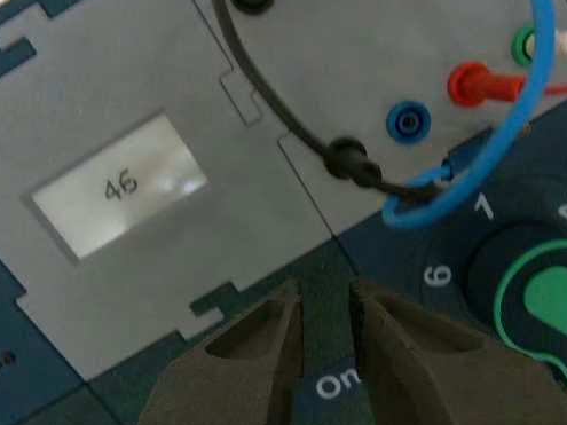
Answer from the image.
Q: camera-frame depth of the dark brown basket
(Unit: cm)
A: not found
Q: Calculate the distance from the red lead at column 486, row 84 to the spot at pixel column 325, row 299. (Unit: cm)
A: 8.5cm
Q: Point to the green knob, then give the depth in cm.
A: column 552, row 302, 15.6cm
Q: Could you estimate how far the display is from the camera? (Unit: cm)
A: 15.4cm
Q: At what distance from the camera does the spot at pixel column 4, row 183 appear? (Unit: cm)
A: 15.1cm
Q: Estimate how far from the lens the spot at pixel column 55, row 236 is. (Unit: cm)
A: 15.7cm
